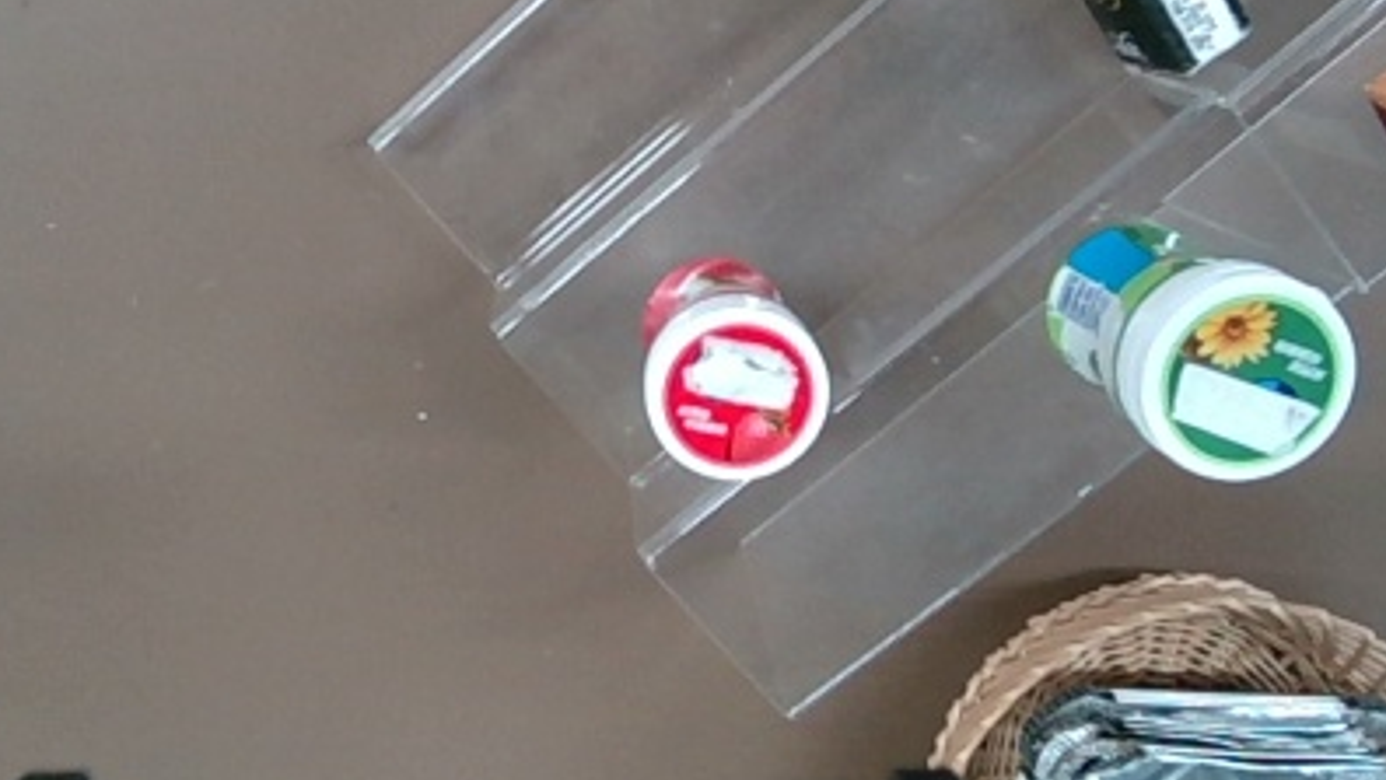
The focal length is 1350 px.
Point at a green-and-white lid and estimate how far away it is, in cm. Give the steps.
Position in the image: (1233, 369)
Edge pixels: (1158, 290), (1314, 446)
Span in the image = √((1314 − 1158)² + (446 − 290)²) = 221 px
Actual span ≈ 5.5 cm
Distance from the camera = focal length × actual span / span in the image = 1350 × 5.5 / 221 = 33.6 cm
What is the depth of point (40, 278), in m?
0.570
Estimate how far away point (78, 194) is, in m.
0.561
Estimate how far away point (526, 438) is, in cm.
58.4
